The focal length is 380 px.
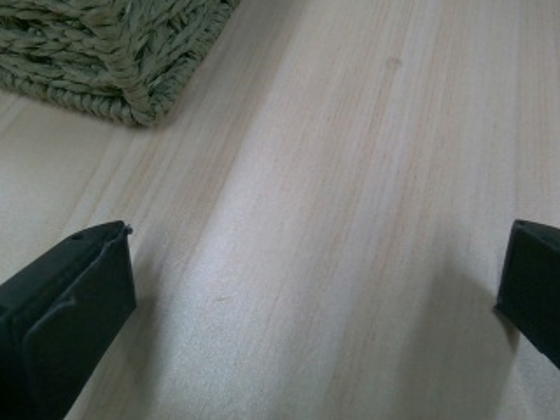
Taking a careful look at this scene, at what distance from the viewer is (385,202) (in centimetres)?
11.0

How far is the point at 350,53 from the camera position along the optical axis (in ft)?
0.45

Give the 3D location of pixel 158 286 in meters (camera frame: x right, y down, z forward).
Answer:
(-0.032, 0.020, 0.099)

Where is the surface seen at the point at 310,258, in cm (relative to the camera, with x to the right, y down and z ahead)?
(0.8, 1.3, 10.2)

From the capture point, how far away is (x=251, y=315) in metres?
0.10

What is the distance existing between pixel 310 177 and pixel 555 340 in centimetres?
7.0

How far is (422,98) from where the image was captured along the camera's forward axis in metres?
0.13

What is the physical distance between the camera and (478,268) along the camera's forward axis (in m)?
0.10

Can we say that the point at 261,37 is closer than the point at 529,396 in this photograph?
No

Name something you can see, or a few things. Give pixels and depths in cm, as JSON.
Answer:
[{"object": "woven basket", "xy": [83, 53], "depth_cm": 10.6}]

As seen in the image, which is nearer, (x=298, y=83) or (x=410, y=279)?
(x=410, y=279)

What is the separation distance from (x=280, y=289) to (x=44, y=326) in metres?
0.06

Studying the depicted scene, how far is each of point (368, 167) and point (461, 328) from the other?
51mm

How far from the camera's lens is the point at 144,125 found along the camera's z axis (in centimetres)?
11.9

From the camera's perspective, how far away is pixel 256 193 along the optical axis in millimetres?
111

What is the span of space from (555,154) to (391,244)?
63 mm

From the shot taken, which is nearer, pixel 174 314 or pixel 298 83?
pixel 174 314

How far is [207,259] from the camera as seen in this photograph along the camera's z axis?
10.2cm
